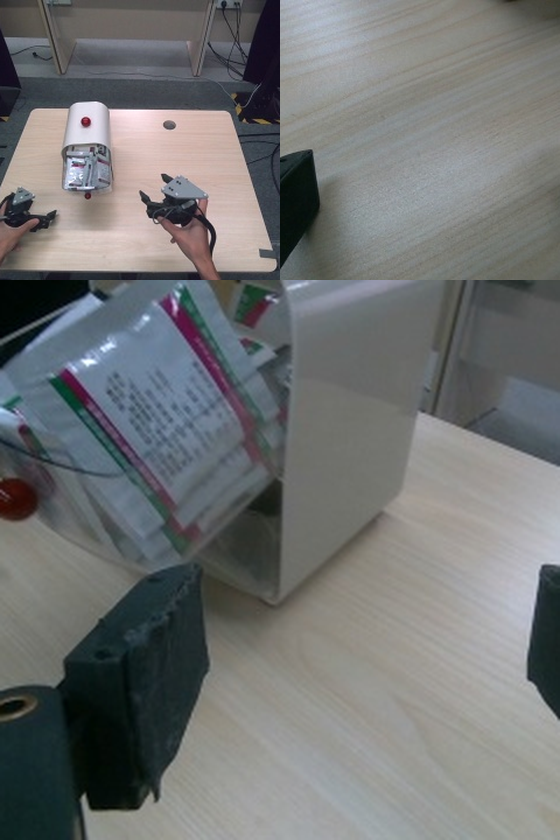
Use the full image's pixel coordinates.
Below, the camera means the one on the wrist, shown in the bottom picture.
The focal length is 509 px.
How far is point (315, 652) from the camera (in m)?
0.297
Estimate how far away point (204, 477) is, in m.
0.200
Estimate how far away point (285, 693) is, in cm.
27.4
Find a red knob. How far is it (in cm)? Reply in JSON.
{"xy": [14, 496], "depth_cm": 19.6}
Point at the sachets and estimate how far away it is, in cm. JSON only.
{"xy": [166, 421], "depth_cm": 17.8}
